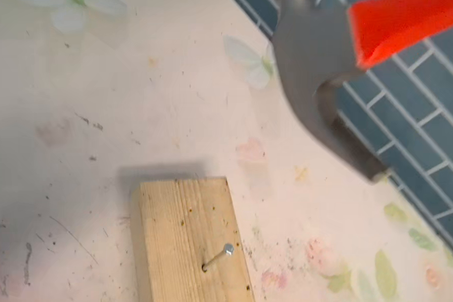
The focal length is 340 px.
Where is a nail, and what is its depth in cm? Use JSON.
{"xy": [228, 248], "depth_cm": 27.3}
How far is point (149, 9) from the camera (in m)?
0.413
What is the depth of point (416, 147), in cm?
48.4
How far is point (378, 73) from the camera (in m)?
0.473
